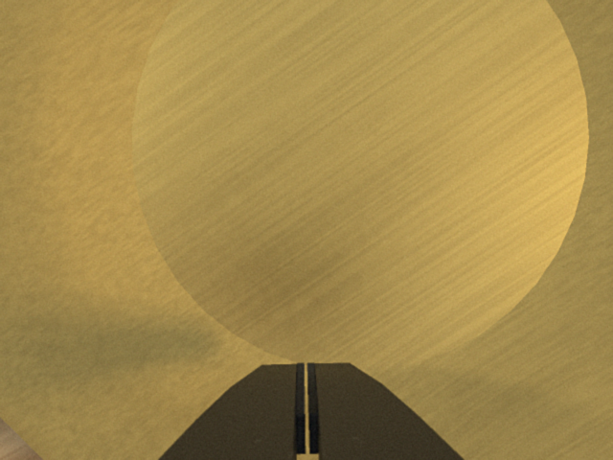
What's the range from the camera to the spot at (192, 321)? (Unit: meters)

0.125 meters from the camera.

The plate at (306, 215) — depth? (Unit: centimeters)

It's 12.4 centimeters away.

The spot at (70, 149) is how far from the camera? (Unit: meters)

Somewhere near 0.114 meters.

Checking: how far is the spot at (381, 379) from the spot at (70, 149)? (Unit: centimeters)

It's about 10.0 centimeters.

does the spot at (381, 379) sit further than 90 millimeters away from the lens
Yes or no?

yes

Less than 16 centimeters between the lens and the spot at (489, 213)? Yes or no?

yes

